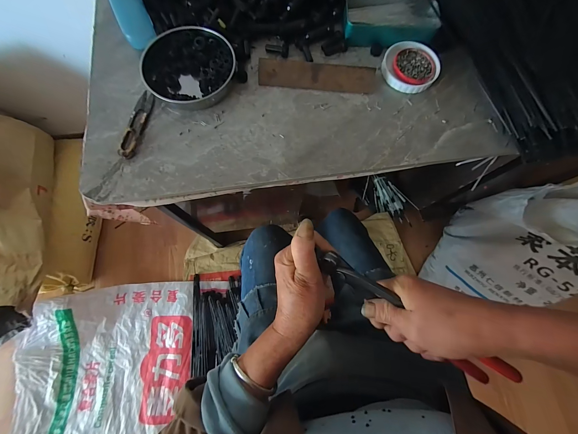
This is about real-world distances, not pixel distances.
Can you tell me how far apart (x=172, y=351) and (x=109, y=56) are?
3.337 ft

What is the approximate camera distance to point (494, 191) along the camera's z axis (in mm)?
877

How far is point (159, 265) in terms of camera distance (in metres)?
1.133

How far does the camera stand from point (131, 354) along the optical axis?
1.038 meters

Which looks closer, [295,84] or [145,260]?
[295,84]

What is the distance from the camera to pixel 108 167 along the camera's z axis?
37.3 cm

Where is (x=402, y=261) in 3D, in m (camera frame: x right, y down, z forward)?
(0.511, 0.199, 1.136)

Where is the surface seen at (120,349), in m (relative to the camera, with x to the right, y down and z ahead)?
(-0.693, 0.544, 1.042)

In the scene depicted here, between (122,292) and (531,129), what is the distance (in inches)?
51.48

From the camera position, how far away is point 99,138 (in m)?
0.381

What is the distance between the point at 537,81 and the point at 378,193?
872mm

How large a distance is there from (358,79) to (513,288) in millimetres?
917

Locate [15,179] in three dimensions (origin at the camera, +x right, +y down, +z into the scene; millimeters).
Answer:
(-938, -130, 866)

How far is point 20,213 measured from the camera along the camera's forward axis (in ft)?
2.744

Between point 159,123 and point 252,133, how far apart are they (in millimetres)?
147

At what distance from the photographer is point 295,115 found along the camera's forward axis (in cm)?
39.8

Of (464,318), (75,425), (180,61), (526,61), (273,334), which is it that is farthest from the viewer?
(75,425)

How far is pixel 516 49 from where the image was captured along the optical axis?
0.346m

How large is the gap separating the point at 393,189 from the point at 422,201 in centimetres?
14.4

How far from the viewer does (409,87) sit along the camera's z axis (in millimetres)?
408

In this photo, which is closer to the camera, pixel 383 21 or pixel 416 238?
pixel 383 21

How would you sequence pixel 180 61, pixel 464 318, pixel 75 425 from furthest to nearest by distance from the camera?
pixel 75 425, pixel 180 61, pixel 464 318

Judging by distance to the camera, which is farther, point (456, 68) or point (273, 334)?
point (456, 68)
